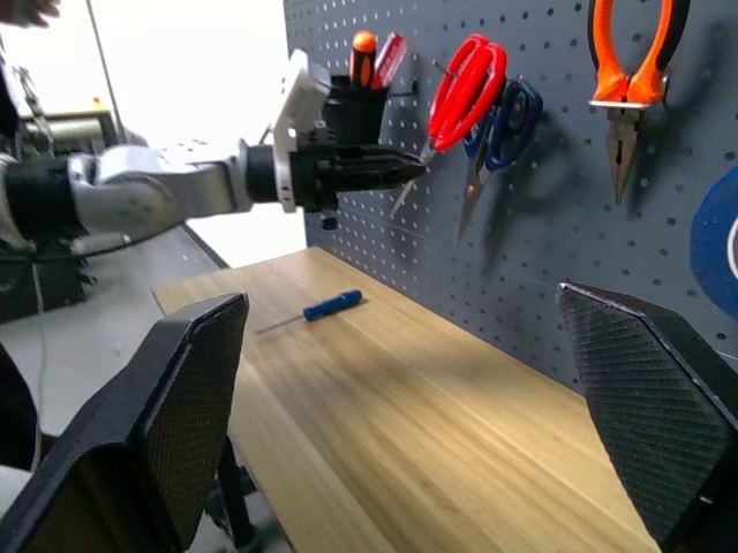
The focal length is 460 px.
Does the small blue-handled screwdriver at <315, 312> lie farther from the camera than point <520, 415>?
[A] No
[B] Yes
B
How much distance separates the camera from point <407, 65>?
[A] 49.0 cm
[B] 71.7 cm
A
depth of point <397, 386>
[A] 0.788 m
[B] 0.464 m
B
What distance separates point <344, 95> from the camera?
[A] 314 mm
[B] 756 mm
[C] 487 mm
C
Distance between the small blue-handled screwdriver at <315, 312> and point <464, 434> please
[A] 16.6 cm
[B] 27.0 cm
B
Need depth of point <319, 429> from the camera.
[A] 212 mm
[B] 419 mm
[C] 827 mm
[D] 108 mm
B
